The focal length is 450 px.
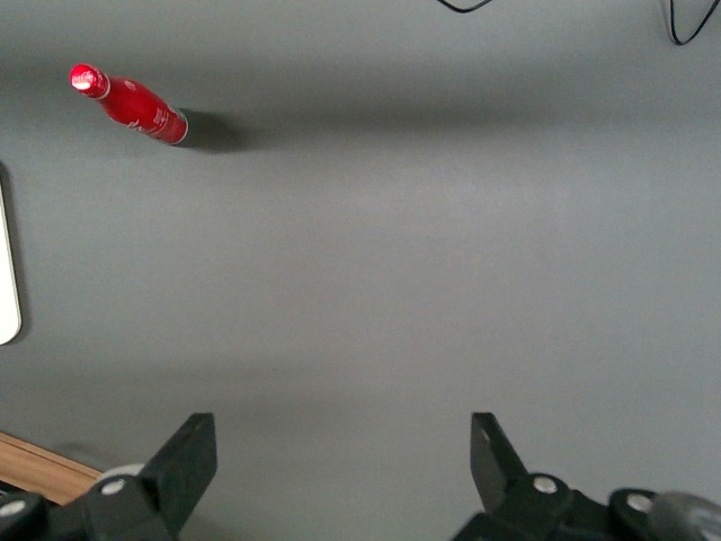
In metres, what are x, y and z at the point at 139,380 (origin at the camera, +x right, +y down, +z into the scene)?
(-0.310, 0.154, 0.611)

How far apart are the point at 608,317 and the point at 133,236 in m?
0.65

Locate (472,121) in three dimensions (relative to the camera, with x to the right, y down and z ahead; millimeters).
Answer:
(137, -190, 583)

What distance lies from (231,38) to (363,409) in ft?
1.69

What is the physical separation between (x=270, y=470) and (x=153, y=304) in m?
0.28

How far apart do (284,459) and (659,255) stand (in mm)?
590

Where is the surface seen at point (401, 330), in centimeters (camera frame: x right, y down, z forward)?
(4.7, 8.7, 61.3)

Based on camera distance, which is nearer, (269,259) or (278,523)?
(269,259)

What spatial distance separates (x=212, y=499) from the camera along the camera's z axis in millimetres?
657

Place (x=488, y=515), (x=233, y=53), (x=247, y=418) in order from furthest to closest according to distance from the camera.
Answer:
1. (x=247, y=418)
2. (x=233, y=53)
3. (x=488, y=515)

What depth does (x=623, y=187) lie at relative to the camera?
0.60m

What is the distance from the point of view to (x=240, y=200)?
0.58 m

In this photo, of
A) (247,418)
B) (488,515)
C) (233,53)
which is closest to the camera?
(488,515)

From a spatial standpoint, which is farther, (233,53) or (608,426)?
(608,426)

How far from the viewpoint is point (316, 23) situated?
560mm

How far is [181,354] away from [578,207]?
0.57 m

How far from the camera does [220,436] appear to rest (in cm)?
65.0

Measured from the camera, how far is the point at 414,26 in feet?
1.85

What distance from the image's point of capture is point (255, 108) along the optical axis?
0.57m

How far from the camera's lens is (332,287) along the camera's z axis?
23.73 inches

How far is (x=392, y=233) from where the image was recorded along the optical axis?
0.60 metres

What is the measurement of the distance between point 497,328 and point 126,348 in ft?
1.65
